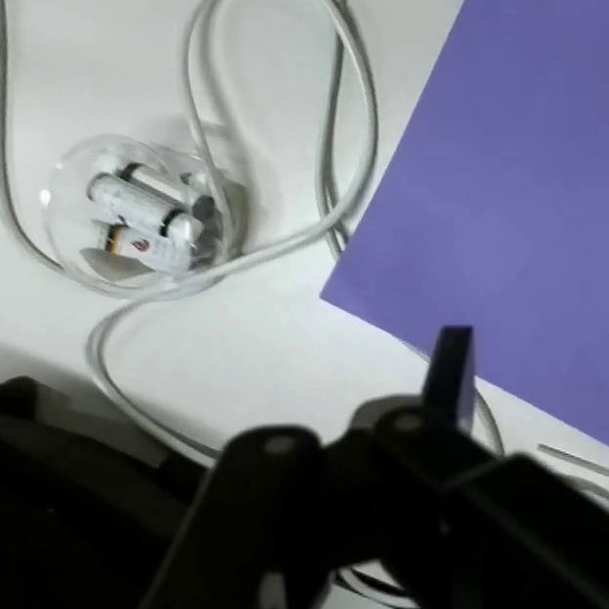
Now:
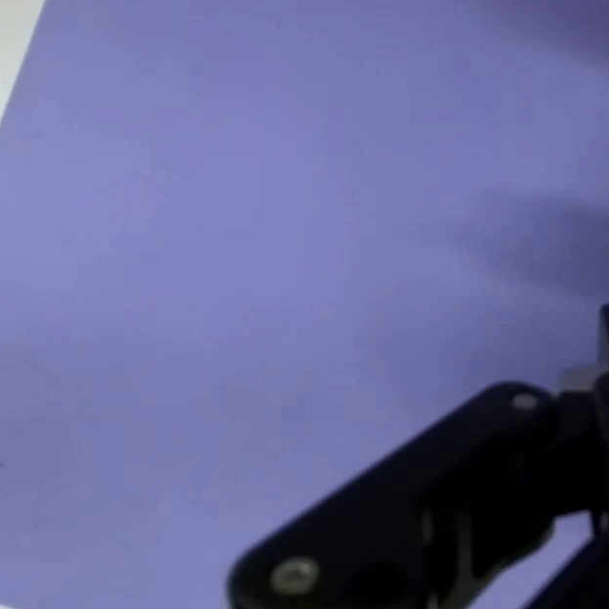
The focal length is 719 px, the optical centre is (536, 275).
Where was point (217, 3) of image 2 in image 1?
[512, 62]
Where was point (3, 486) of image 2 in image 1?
[393, 283]
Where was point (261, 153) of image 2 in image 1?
[525, 134]
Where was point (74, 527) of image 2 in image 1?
[423, 305]
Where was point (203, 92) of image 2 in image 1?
[501, 104]
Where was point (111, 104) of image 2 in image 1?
[459, 107]
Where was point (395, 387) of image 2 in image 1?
[578, 252]
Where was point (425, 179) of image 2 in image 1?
[602, 152]
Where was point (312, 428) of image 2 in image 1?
[537, 268]
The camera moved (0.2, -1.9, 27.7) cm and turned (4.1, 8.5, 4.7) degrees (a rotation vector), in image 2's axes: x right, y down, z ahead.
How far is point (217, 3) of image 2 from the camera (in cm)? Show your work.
Same point in image 1: (512, 62)
Lens distortion: small
Corrected for the turn = (512, 62) rotated by (-4.1, -8.5, -4.7) degrees = (390, 121)
Disparity in x = 390 − 217 = 173 px
Pixels from centre = 390 − 536 = -146 px
Depth = (focal length × move right − pixels from centre × move ahead) ÷ disparity = (719 × 0.2 − (-146) × 27.7) ÷ 173 = (143.8 − (-4044.2)) ÷ 173 = 4188 ÷ 173 = 24.2 cm
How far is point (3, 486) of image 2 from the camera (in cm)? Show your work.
Same point in image 1: (393, 283)
Lens distortion: small
Corrected for the turn = (393, 283) rotated by (-4.1, -8.5, -4.7) degrees = (280, 353)
Disparity in x = 280 − 3 = 277 px
Pixels from centre = 280 − 536 = -256 px
Depth = (focal length × move right − pixels from centre × move ahead) ÷ disparity = (719 × 0.2 − (-256) × 27.7) ÷ 277 = (143.8 − (-7091.2)) ÷ 277 = 7235 ÷ 277 = 26.1 cm
